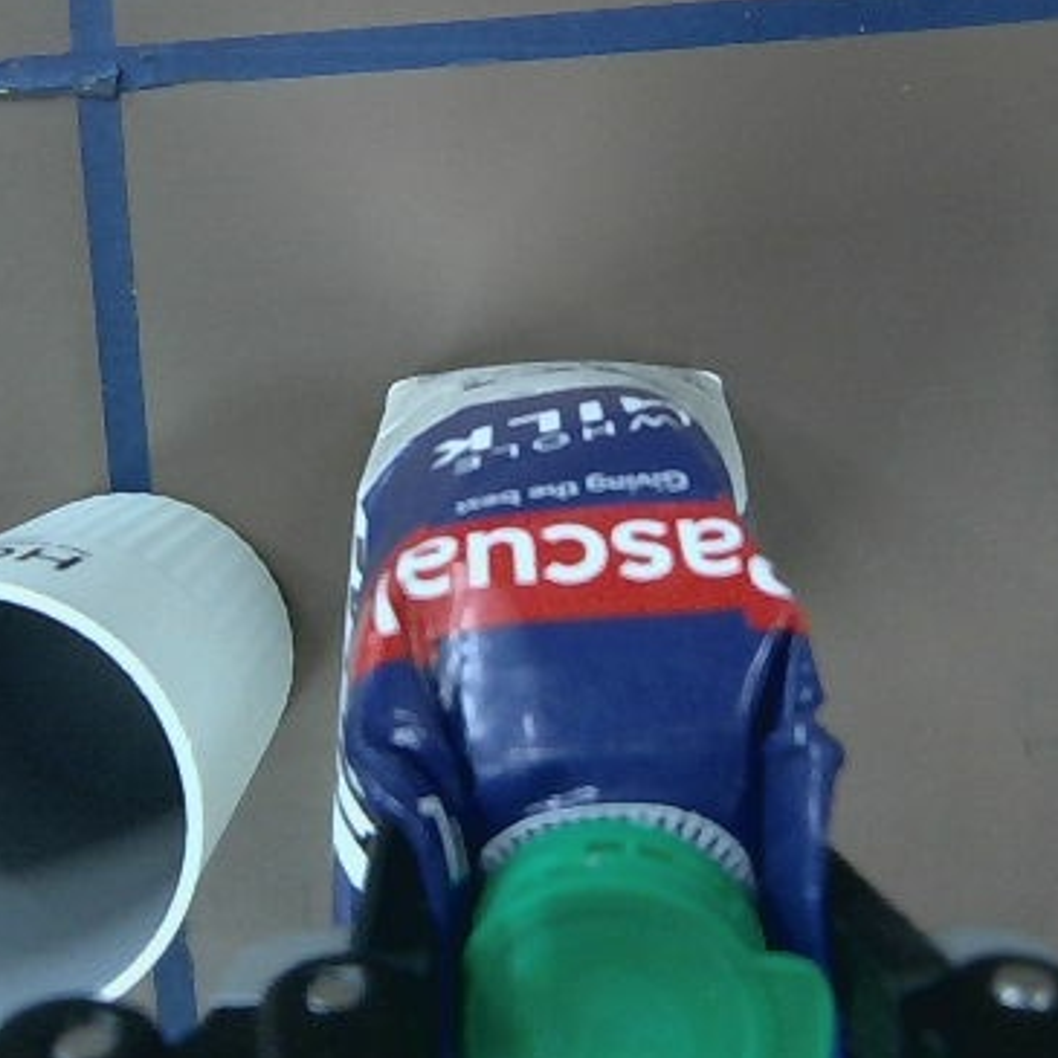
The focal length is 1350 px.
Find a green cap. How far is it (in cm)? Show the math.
Pixel: (613, 957)
Edge pixels: (468, 947), (763, 947)
Size in the image = 763 - 468 = 295 px
Real size ≈ 2.7 cm
Distance = focal length · real size / size in the image = 1350 · 2.7 / 295 = 12.4 cm
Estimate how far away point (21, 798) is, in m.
0.308
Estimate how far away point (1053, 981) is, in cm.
11.1
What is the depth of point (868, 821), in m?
0.318
